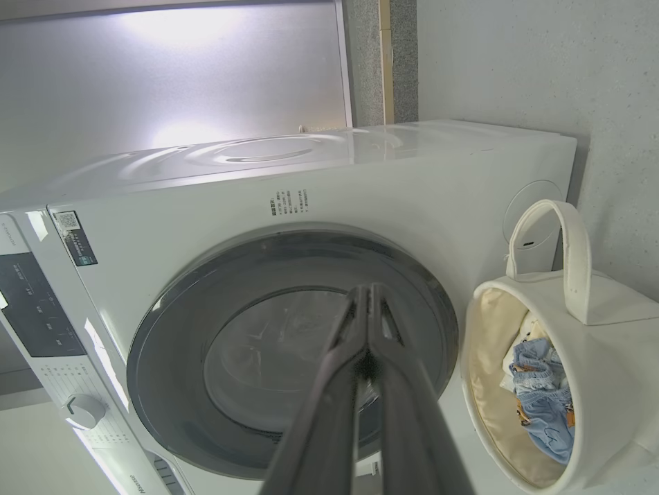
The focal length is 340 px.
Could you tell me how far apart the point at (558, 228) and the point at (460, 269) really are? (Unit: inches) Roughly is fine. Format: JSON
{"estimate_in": 7}
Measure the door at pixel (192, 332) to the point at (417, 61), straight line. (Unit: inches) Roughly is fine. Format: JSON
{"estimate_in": 36}
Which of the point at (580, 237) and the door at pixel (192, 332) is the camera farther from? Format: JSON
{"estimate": "door at pixel (192, 332)"}
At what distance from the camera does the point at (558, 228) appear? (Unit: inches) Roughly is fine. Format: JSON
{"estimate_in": 20}
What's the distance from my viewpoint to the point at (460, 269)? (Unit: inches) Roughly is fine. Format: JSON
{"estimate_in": 20}
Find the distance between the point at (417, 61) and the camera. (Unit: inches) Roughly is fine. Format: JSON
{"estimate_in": 38}
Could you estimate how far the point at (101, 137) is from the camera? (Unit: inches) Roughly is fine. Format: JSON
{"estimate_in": 48}
